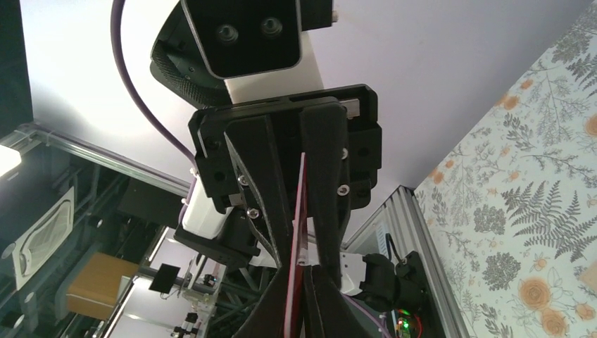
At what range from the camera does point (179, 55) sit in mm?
198

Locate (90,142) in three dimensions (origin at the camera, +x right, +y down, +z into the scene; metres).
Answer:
(-0.546, -0.076, 0.781)

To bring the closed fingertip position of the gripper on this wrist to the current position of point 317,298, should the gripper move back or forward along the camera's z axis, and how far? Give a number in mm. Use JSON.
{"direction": "back", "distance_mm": 26}

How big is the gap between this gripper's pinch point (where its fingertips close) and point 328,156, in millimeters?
49

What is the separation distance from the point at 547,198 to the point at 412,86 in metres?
0.329

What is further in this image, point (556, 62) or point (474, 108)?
point (474, 108)

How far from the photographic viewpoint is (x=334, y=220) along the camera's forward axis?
0.107 m

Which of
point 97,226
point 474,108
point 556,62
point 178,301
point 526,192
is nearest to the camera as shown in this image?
point 526,192

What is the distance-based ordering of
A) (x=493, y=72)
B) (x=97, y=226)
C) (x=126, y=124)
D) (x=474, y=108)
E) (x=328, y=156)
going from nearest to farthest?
(x=328, y=156) < (x=493, y=72) < (x=474, y=108) < (x=126, y=124) < (x=97, y=226)

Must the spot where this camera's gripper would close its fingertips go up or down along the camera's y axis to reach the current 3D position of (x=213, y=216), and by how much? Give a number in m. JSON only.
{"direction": "down", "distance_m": 0.029}

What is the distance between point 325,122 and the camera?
0.134 metres

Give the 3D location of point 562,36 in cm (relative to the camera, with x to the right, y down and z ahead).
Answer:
(46.1, -23.8, 52.7)

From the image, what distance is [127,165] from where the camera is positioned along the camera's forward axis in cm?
80.2

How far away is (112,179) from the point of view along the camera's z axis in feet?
15.700

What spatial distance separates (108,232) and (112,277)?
1042mm

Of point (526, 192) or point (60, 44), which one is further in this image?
point (60, 44)

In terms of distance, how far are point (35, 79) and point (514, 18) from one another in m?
1.015

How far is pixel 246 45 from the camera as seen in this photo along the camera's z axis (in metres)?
0.125

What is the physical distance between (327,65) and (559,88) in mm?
406

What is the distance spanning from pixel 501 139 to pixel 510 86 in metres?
0.159

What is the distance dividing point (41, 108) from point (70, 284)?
14.424 feet

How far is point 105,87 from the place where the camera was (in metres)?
0.686

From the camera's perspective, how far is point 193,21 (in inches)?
4.50

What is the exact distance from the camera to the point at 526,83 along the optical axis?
0.557m

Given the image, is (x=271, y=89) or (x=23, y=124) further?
(x=23, y=124)

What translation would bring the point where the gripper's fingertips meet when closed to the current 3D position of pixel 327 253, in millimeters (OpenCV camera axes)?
(7, -7, 6)

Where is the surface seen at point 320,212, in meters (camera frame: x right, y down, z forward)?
(0.007, 0.014, 0.108)
